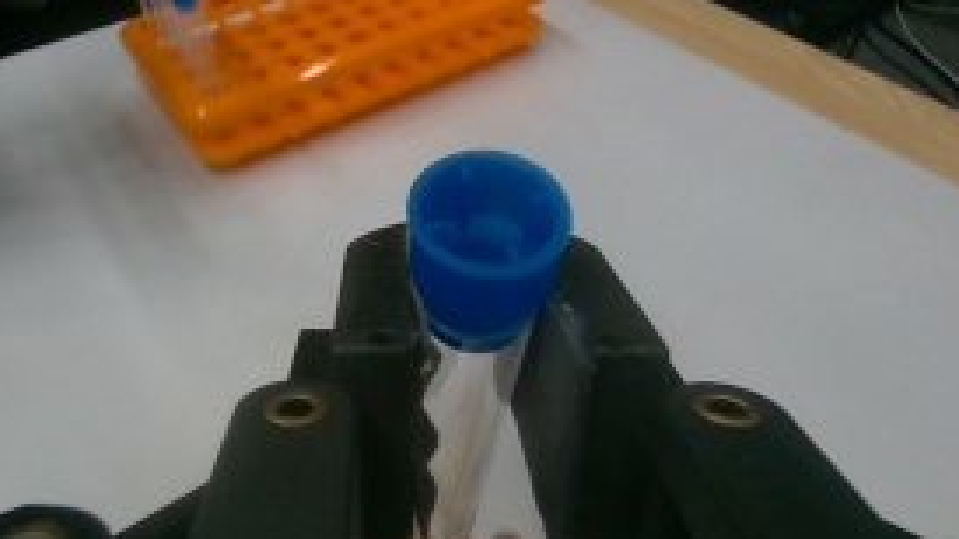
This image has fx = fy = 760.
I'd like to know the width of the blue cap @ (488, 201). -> Edge to edge, the blue cap @ (488, 201) spans 1.5 centimetres.
